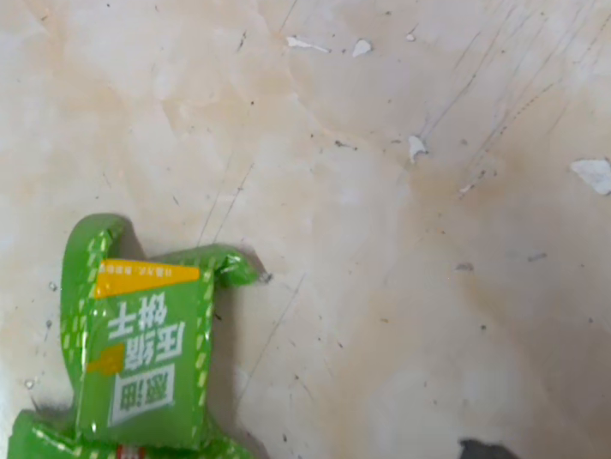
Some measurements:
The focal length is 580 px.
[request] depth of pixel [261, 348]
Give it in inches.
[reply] 6.7 in.
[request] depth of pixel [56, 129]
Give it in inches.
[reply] 6.8 in.
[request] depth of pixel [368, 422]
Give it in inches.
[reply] 6.7 in.
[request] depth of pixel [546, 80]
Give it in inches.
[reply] 7.9 in.
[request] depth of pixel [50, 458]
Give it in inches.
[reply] 5.8 in.
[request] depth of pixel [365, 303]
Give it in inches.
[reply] 7.0 in.
